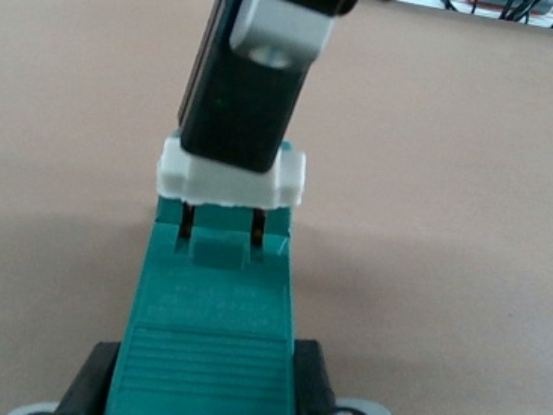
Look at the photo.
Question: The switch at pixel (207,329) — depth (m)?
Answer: 0.144

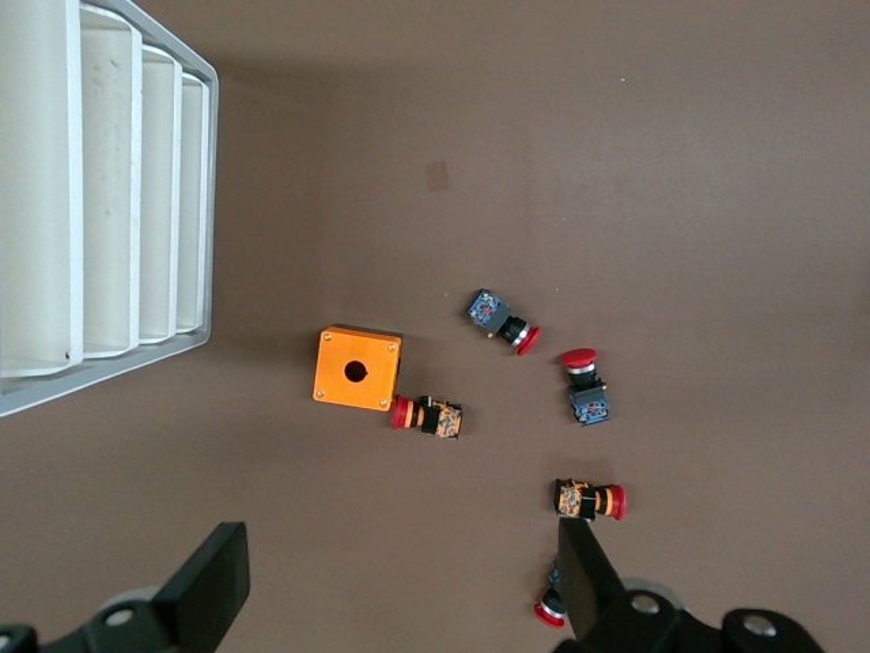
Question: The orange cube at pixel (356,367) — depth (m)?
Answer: 0.528

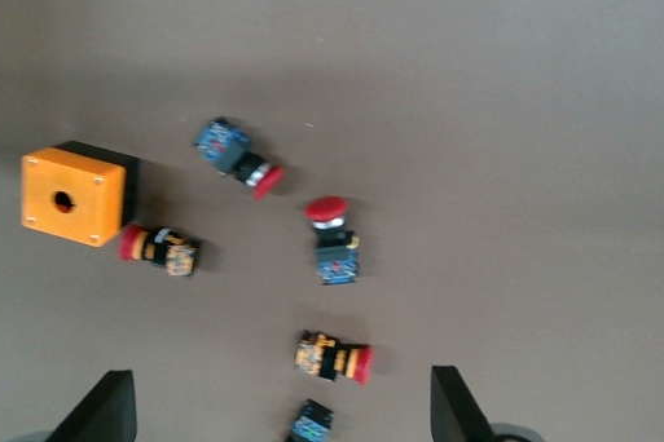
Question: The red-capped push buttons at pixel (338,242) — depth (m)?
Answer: 0.459

